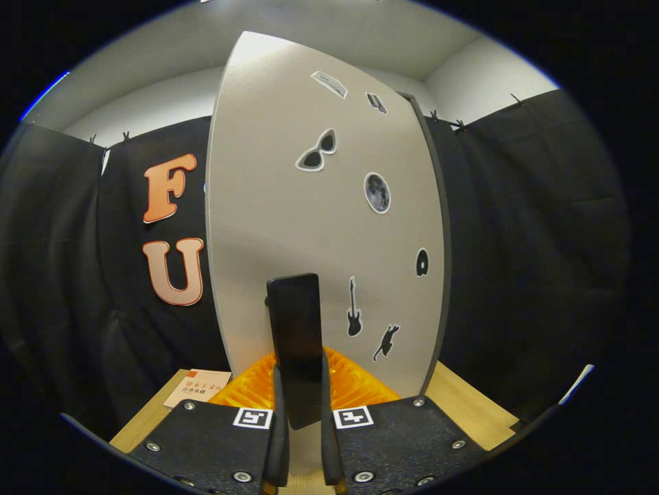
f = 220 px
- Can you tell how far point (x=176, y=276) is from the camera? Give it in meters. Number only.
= 0.643
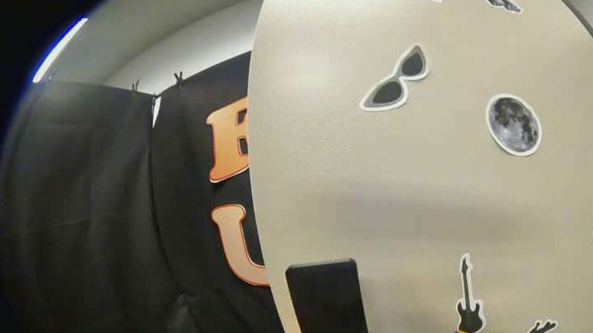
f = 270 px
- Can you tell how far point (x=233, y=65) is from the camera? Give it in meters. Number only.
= 0.489
